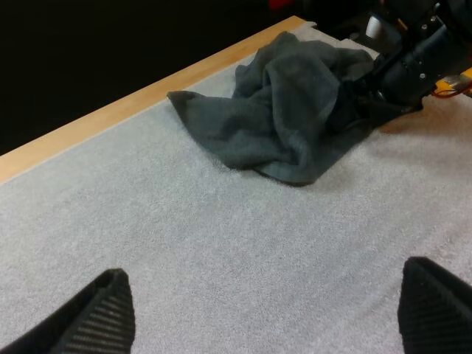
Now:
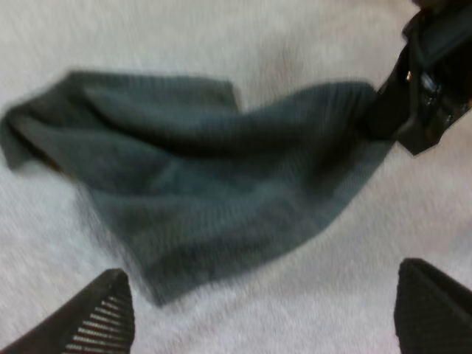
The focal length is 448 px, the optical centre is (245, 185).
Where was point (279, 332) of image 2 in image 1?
out of view
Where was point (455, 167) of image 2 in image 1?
out of view
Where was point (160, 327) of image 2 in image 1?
out of view
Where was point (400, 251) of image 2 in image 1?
out of view
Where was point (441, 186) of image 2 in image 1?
out of view
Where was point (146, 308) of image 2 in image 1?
out of view
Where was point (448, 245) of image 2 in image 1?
out of view
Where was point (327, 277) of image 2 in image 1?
out of view
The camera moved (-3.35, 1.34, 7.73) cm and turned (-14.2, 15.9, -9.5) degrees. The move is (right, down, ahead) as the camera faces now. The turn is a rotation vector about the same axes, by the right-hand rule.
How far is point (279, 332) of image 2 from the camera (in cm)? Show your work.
Match in image 1: out of view, so can't triangulate
Estimated depth ≈ 33.9 cm
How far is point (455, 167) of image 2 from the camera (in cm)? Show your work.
Match in image 1: out of view, so can't triangulate
Estimated depth ≈ 47.8 cm
